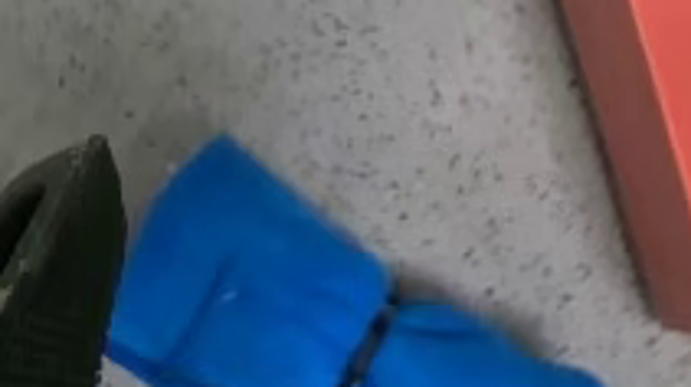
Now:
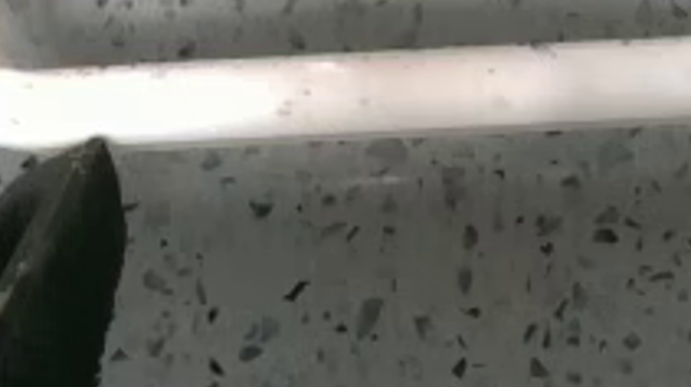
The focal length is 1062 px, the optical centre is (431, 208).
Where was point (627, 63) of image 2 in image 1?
out of view
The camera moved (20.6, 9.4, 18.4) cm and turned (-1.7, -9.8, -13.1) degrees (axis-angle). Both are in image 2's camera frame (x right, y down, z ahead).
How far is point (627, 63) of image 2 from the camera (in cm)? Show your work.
Match in image 1: out of view, so can't triangulate
Depth: about 11.6 cm
